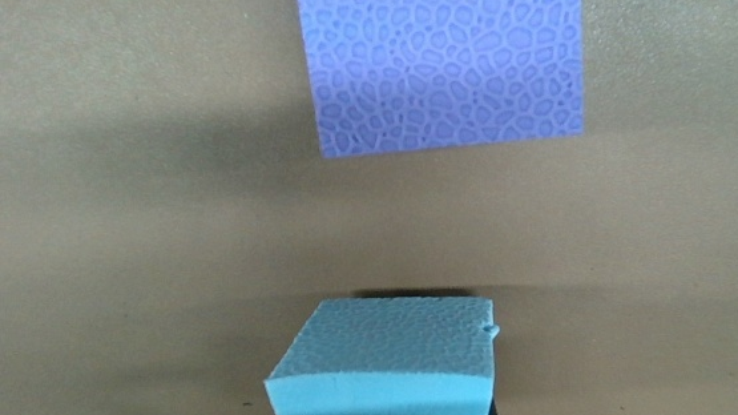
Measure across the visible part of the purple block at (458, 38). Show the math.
Actual span ≈ 5.6 cm
Edge pixels: (304, 41), (582, 36)
Span in pixels = sqrt((582 - 304)^2 + (41 - 36)^2) = 278 px
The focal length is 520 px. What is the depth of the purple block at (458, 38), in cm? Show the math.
Depth = focal length * actual span / span in pixels = 520 * 5.6 / 278 = 10.5 cm
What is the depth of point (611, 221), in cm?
17.3
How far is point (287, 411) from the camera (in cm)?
13.2
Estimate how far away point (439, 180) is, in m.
0.172
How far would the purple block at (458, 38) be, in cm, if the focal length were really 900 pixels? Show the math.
Depth = focal length * actual span / span in pixels = 900 * 5.6 / 278 = 18.1 cm
